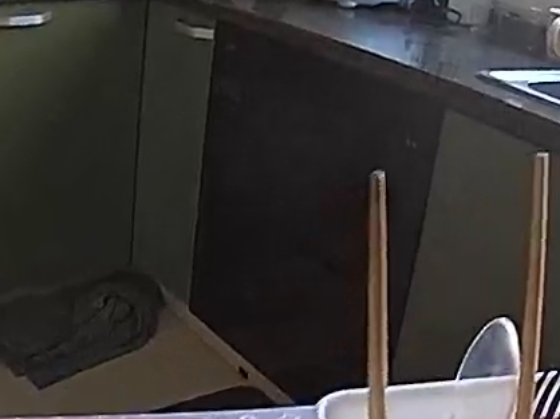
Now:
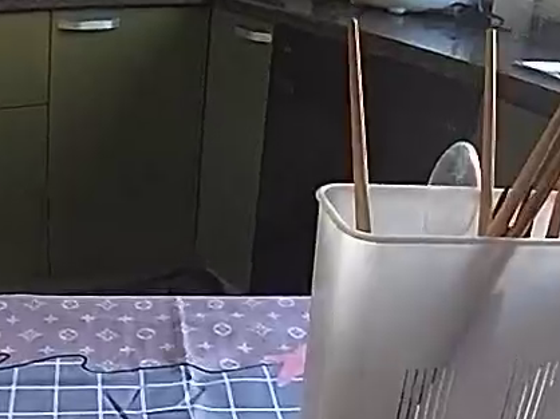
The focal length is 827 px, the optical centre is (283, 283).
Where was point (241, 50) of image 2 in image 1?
[181, 46]
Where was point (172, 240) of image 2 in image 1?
[107, 243]
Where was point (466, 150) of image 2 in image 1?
[505, 333]
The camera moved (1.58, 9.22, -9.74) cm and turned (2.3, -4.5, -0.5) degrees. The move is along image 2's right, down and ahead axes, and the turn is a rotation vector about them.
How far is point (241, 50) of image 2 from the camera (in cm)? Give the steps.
Same point in image 1: (181, 46)
Lens distortion: too large to triangulate
Depth ≈ 178.8 cm
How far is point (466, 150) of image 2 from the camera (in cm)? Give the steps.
Same point in image 1: (505, 333)
Lens distortion: too large to triangulate
Depth ≈ 37.7 cm
